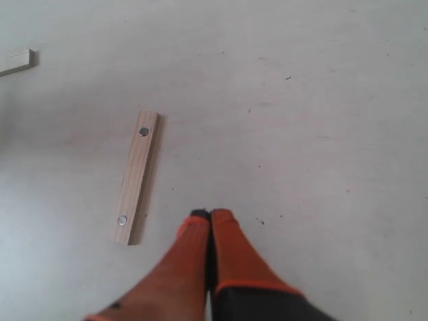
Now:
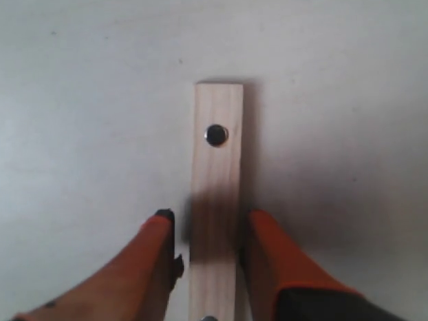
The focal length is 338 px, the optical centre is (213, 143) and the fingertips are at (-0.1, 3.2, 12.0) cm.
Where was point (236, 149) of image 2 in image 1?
[149, 140]
